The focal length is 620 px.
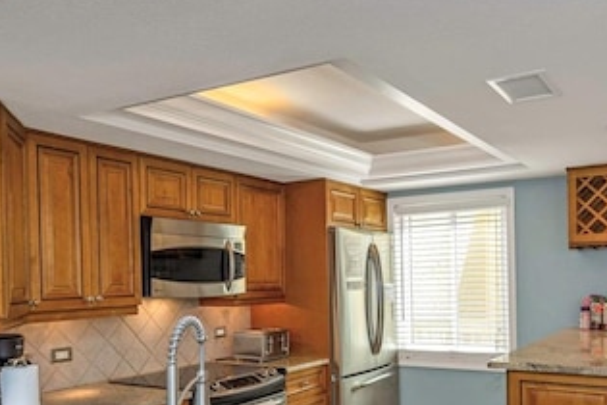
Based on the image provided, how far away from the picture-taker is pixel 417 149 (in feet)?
14.2

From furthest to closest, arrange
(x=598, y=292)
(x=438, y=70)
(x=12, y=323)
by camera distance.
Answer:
(x=598, y=292) → (x=12, y=323) → (x=438, y=70)

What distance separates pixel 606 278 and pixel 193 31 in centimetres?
349

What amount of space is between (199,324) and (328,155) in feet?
7.19

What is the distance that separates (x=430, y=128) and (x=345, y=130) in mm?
565

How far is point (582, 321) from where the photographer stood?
4.04m

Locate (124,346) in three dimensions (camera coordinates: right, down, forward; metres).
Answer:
(-1.01, 0.82, 3.50)

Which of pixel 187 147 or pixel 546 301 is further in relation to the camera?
pixel 546 301

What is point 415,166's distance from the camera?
4242 millimetres

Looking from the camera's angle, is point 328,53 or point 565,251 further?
point 565,251

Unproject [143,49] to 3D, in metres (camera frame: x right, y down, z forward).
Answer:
(-0.46, -0.44, 1.90)

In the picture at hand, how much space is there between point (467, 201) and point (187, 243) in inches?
88.3

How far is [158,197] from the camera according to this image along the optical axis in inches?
135

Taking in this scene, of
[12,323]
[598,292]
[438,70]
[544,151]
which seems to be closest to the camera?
[438,70]

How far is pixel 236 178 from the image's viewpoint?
3.98 m

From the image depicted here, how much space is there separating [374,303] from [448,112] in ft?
7.29

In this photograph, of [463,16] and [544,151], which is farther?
[544,151]

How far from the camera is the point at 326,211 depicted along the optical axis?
4.23 meters

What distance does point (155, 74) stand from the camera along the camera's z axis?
213 cm

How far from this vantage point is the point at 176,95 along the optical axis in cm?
236

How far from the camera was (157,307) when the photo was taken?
373 cm

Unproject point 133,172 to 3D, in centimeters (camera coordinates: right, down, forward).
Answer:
(-87, -14, 331)

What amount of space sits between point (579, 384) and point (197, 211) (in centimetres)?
224
